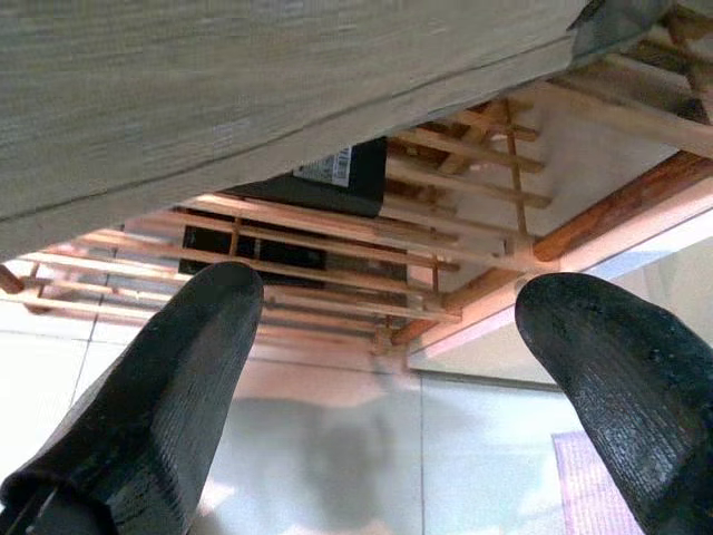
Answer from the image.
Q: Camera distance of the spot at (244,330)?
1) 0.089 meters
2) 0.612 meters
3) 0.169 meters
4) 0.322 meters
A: 1
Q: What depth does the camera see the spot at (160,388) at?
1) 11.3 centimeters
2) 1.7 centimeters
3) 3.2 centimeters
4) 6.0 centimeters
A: 4
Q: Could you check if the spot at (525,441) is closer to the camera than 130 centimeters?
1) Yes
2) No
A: 1
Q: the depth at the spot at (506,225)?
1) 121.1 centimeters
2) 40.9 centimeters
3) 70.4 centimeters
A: 2
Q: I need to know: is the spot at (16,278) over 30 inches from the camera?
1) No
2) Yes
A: 1
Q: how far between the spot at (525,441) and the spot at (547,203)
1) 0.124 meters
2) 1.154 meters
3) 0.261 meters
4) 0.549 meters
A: 4
